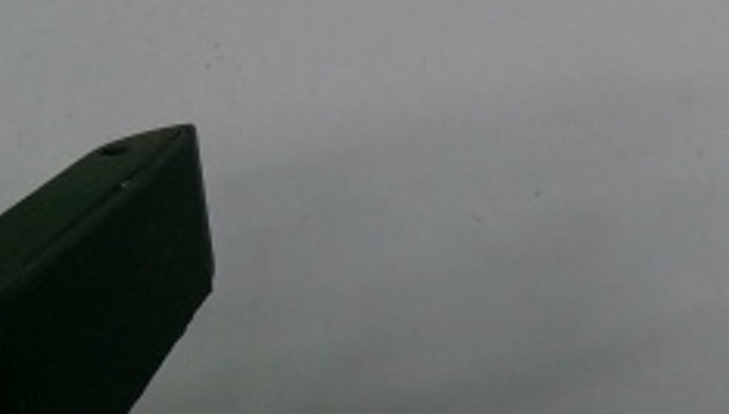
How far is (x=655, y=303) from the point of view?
0.13m

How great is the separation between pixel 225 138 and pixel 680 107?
0.328 feet

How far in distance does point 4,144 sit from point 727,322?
5.82 inches

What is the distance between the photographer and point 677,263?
0.13 metres

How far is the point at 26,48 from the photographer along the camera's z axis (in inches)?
6.19

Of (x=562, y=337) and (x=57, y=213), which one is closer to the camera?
(x=57, y=213)

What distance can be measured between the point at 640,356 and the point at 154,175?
0.09 metres

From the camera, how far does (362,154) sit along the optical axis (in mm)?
143

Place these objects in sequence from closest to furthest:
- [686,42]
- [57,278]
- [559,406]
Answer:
1. [57,278]
2. [559,406]
3. [686,42]

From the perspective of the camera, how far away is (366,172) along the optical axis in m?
0.14

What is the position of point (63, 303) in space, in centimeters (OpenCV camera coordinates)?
(-2.8, 0.9, 7.0)

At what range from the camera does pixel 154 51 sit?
15.6cm

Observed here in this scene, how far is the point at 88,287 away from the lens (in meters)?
0.07

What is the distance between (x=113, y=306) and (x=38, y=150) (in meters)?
0.08

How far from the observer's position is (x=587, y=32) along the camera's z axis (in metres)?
0.15

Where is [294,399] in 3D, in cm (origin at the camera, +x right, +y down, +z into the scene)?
(-1.1, 3.4, 12.6)

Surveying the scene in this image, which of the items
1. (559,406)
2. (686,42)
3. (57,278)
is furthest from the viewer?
(686,42)

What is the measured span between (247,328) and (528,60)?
82mm

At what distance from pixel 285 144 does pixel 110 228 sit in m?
0.07

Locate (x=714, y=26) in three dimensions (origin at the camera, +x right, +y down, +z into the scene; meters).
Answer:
(0.086, -0.044, 0.151)

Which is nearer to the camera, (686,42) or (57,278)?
(57,278)

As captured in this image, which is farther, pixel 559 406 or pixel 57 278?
pixel 559 406

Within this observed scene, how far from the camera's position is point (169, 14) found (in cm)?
15.9
